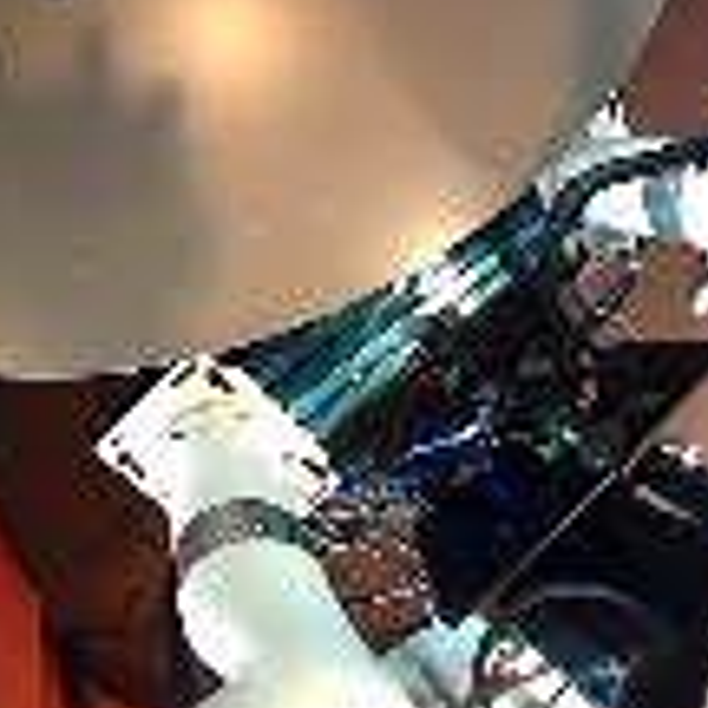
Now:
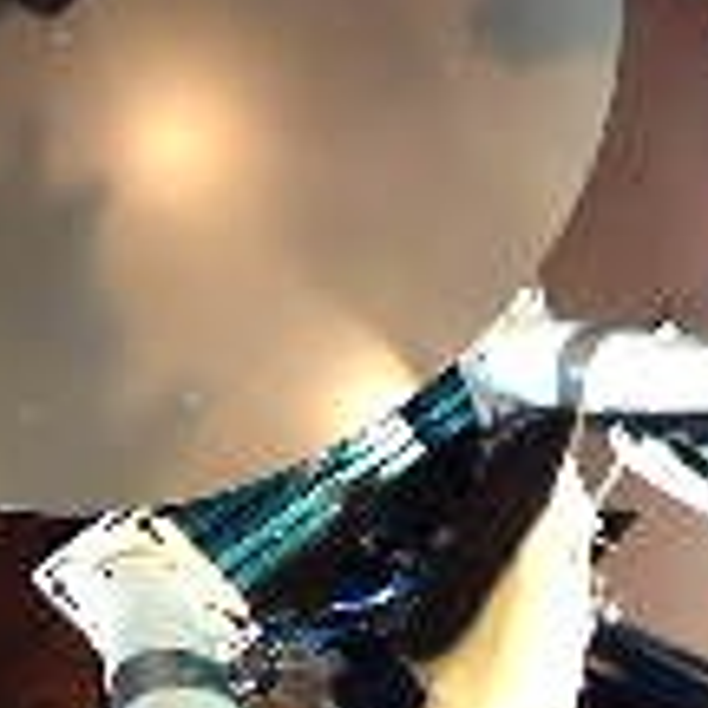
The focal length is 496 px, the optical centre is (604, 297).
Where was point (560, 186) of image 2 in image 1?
out of view
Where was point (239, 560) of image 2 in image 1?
[314, 407]
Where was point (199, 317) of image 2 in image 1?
[259, 138]
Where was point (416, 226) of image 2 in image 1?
[490, 30]
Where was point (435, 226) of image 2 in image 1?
[511, 31]
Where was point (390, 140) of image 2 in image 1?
out of view
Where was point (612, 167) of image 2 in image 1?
[683, 7]
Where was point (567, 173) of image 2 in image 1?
out of view
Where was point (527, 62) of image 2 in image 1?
out of view
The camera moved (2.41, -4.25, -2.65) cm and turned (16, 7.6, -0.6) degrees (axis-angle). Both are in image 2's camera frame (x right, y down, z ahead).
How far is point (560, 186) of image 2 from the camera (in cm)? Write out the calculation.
Match in image 1: out of view, so can't triangulate
Estimated depth ≈ 51.3 cm
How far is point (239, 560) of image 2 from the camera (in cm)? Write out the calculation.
Match in image 1: (314, 407)
Lens distortion: too large to triangulate
Estimated depth ≈ 34.7 cm
